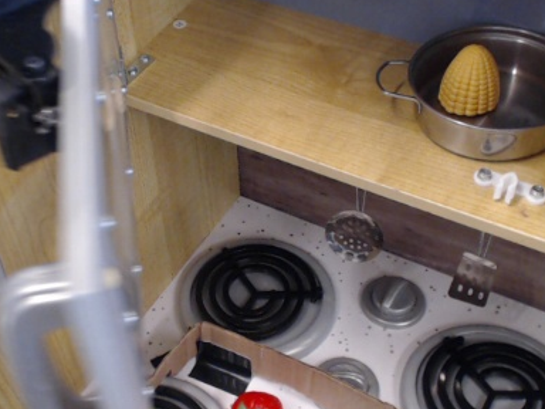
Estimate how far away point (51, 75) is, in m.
0.327
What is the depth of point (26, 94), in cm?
32.4
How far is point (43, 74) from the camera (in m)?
0.308
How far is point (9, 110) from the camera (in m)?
0.324
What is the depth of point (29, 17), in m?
0.325
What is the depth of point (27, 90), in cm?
32.3
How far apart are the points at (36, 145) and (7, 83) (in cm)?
4.2
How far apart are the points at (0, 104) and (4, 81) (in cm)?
1.0
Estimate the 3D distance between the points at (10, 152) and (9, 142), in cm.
0.8
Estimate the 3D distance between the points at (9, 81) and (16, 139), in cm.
2.5
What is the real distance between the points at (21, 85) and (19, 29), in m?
0.021
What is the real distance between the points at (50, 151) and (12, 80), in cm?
5.3
